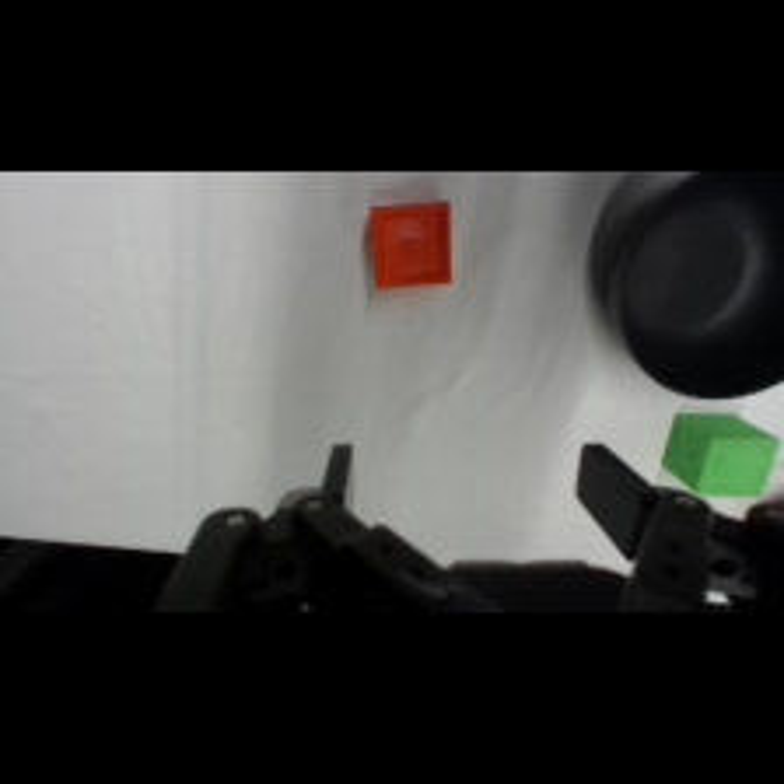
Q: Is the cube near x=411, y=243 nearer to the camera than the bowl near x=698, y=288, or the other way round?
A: The cube
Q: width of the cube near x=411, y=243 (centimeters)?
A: 5.4 centimeters
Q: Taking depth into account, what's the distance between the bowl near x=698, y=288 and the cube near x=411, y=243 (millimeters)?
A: 250 millimeters
